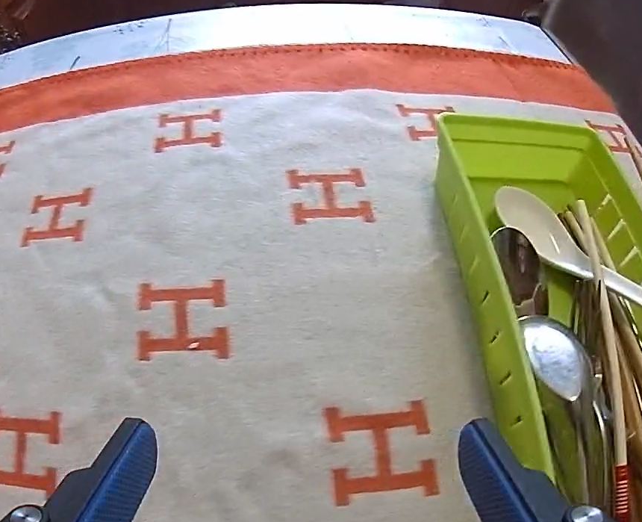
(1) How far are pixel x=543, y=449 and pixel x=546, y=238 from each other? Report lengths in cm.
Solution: 13.7 cm.
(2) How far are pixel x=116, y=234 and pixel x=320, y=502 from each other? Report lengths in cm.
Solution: 18.6 cm.
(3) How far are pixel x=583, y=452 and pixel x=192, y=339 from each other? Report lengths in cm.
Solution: 19.2 cm.
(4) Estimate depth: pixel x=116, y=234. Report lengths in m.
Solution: 0.253 m.
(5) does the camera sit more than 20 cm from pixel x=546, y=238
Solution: Yep.
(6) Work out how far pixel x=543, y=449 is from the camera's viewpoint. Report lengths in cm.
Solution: 14.4 cm.
